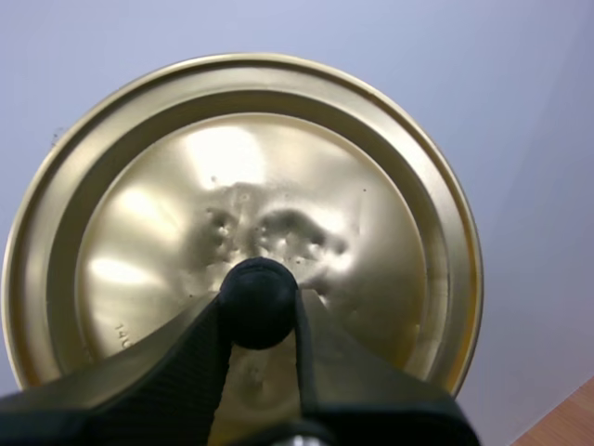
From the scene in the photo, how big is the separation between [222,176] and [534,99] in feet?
1.346

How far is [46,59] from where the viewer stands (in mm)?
304

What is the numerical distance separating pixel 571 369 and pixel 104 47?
724mm

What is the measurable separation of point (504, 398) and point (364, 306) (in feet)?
1.574

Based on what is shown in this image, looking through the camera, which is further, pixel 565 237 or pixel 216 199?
pixel 565 237

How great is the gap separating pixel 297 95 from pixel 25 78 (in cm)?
28.2

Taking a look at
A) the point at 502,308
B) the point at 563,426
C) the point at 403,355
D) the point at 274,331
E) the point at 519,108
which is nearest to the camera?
the point at 274,331

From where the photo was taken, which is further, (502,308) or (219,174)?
(502,308)

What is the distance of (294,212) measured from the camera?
16.5 cm

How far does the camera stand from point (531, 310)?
0.487 m

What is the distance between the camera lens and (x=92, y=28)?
30.4 cm

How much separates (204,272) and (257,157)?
0.189 ft

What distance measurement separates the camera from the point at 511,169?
1.392 ft

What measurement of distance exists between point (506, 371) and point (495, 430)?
97 mm

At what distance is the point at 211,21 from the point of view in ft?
1.064

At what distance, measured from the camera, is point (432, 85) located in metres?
0.372

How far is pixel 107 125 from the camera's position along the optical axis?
0.155m

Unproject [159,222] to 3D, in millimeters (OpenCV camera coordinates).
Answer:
(-65, 0, 162)

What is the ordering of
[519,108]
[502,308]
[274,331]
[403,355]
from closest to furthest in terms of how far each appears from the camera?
[274,331] → [403,355] → [519,108] → [502,308]

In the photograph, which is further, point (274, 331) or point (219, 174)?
point (219, 174)

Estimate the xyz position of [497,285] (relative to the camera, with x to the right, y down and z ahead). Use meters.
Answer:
(0.248, 0.081, 0.457)

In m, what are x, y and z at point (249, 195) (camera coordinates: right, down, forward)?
(-0.025, -0.012, 0.165)

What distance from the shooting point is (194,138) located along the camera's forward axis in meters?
0.167
